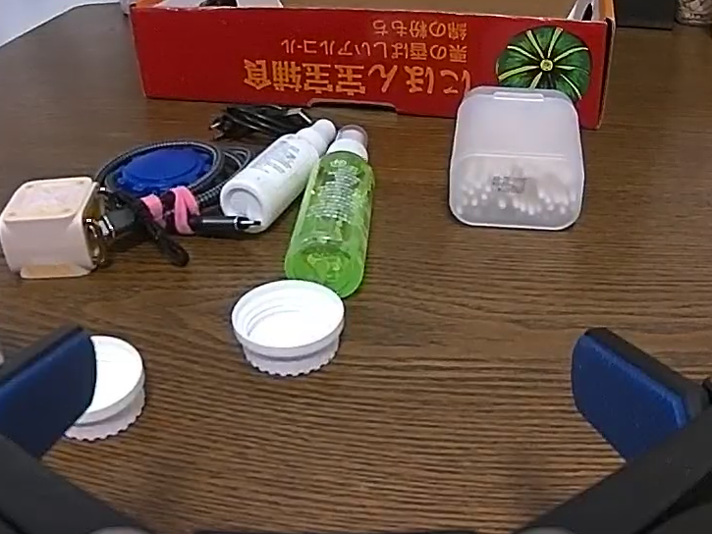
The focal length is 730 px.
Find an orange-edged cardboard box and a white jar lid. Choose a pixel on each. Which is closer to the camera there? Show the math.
Orange-edged cardboard box: pixel (403, 30), depth: about 44.7 cm
White jar lid: pixel (288, 327), depth: about 26.0 cm
Compare the depths: 26.0 < 44.7
Closer: white jar lid
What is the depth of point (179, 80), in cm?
51.5
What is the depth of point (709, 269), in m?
0.300
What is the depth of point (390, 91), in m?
0.470
